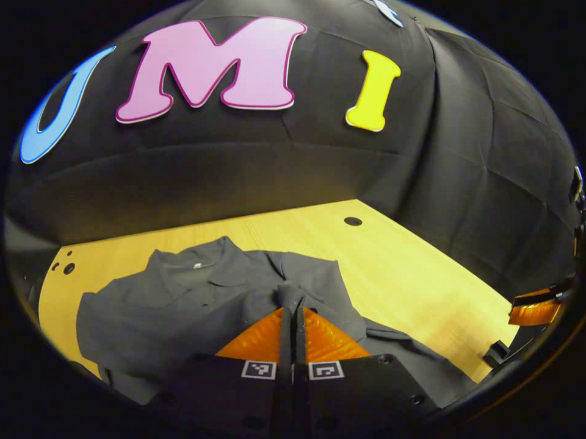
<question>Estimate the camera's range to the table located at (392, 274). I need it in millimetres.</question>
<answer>355 millimeters.</answer>
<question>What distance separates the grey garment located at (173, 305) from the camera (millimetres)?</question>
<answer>256 millimeters.</answer>
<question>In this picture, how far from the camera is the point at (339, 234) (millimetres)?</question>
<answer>483 millimeters.</answer>
